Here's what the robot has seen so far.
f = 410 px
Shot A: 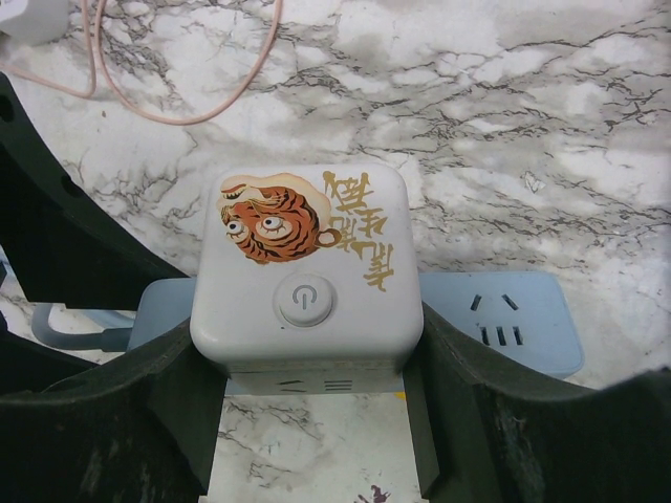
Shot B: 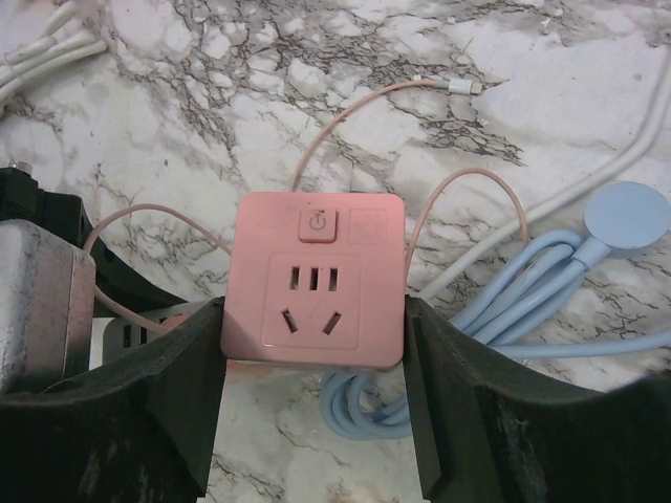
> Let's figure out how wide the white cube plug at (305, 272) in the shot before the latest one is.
The white cube plug at (305, 272) in the shot before the latest one: about 0.055 meters.
